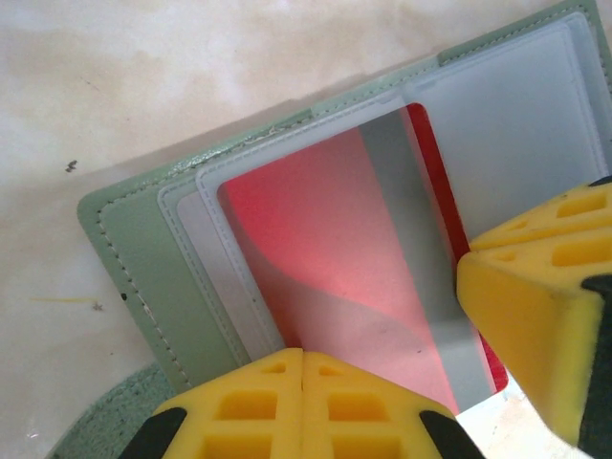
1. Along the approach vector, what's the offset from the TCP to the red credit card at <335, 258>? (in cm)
1.1 centimetres
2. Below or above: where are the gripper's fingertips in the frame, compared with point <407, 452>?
Above
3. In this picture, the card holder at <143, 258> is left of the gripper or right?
Left
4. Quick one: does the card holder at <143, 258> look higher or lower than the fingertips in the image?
Higher
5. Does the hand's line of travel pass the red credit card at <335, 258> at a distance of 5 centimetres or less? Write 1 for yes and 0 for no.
1
